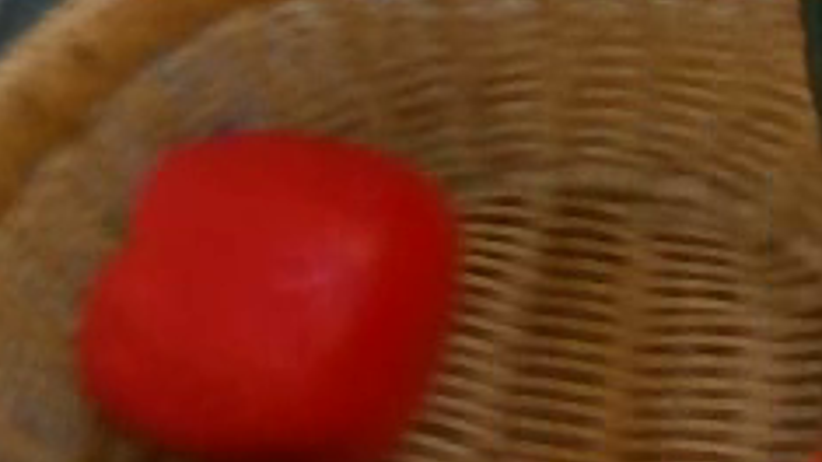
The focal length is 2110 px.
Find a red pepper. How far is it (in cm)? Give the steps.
Position in the image: (267, 316)
Endpoints: (132, 238), (432, 372)
Size in the image = sqrt((432 - 132)^2 + (372 - 238)^2) = 329 px
Real size: about 6.4 cm
Distance = focal length * real size / size in the image = 2110 * 6.4 / 329 = 41.0 cm
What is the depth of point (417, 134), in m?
0.487
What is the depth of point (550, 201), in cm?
48.1
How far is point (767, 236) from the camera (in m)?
0.467
